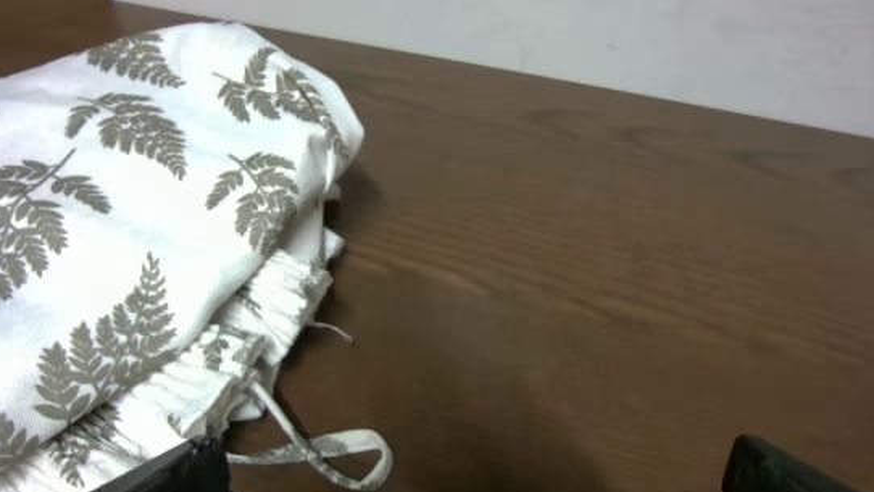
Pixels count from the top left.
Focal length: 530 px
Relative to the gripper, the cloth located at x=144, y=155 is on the left.
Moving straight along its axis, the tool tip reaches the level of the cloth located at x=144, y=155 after 7in.
